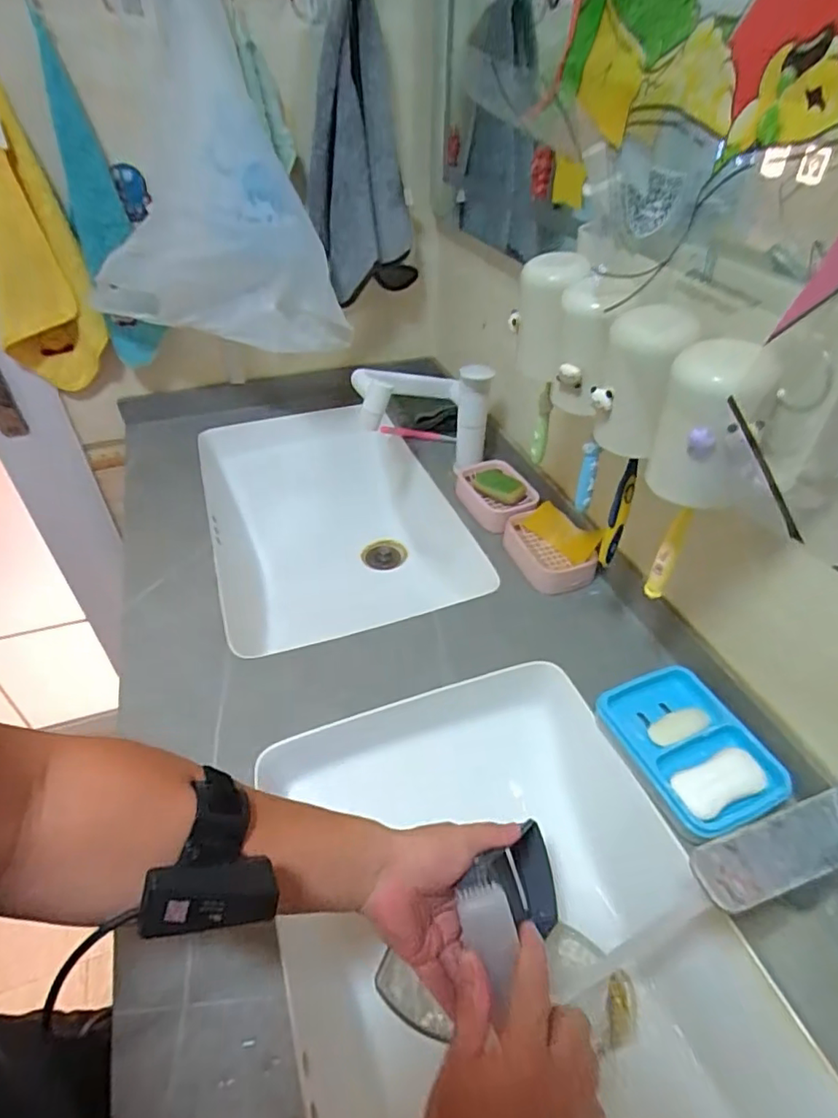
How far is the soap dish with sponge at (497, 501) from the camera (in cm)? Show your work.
Edges: (456, 473), (503, 530)
True size ≈ 11.1 cm
Apparent size = √((503 − 456)² + (530 − 473)²) = 74 px
Focal length ≈ 570 px
Distance = focal length × true size ÷ apparent size = 570 × 11.1 ÷ 74 = 85.5 cm
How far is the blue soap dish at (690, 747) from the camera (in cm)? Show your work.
Edges: (639, 676), (752, 822)
True size ≈ 17.5 cm
Apparent size = √((752 − 639)² + (822 − 676)²) = 185 px
Distance = focal length × true size ÷ apparent size = 570 × 17.5 ÷ 185 = 53.9 cm
